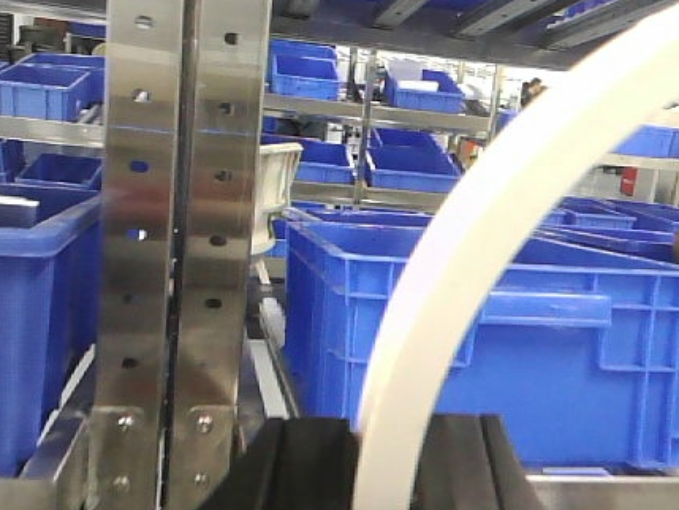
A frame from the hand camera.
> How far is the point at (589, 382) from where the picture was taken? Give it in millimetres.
655 mm
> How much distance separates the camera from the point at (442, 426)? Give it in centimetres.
10.4 cm
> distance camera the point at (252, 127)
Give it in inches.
22.5 in
